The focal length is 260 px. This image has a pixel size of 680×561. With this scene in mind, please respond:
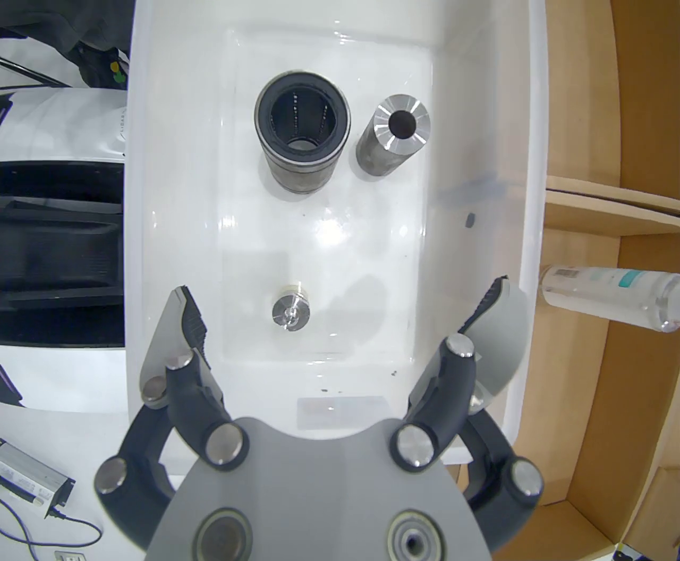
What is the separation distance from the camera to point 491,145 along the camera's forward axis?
0.147m

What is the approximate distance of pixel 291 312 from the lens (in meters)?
0.167

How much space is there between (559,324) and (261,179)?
0.313m

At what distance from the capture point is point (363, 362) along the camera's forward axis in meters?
0.225

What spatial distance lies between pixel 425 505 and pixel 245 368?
19.3 cm

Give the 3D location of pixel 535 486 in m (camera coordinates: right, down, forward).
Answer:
(0.054, 0.058, 0.061)

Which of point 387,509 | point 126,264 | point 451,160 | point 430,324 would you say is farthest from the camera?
point 430,324

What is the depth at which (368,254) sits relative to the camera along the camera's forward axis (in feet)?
0.709

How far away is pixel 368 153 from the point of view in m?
0.180

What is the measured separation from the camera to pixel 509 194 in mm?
134

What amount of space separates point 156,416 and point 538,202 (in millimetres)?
185

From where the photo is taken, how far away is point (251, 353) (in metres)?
0.213

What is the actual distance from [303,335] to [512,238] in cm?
16.5

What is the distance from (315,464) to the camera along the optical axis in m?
0.054

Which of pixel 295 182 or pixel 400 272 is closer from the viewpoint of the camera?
pixel 295 182

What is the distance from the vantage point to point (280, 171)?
158 millimetres

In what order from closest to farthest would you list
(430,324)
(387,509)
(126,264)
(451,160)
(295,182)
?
(387,509) < (126,264) < (295,182) < (451,160) < (430,324)

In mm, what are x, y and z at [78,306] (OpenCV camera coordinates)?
(-514, 75, 490)

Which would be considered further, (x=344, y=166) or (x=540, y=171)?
(x=344, y=166)

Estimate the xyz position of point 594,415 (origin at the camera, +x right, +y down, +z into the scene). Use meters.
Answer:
(0.291, 0.161, 0.250)

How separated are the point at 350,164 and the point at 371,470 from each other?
201mm

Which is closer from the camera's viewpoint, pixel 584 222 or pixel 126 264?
pixel 126 264

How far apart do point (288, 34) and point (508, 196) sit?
8.05 inches
